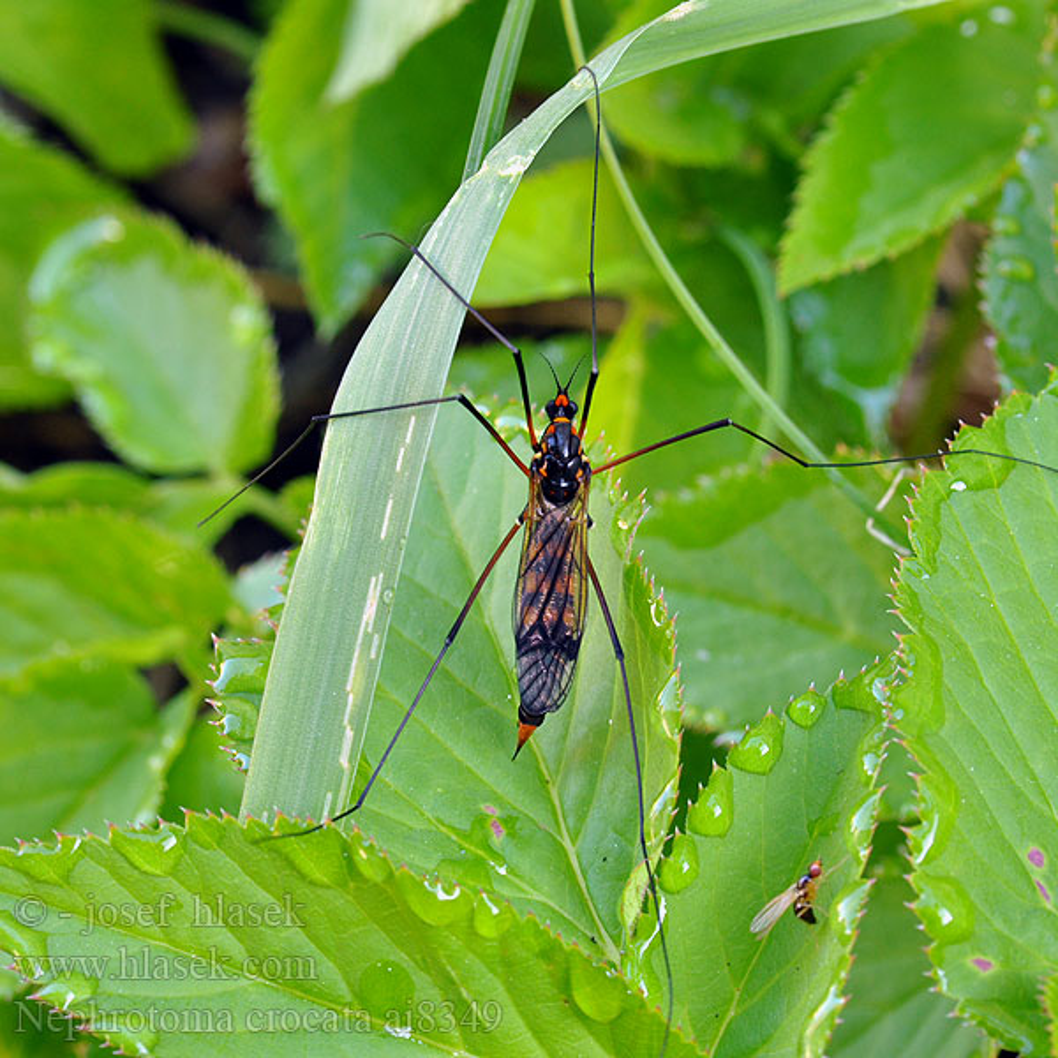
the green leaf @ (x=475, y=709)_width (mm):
30
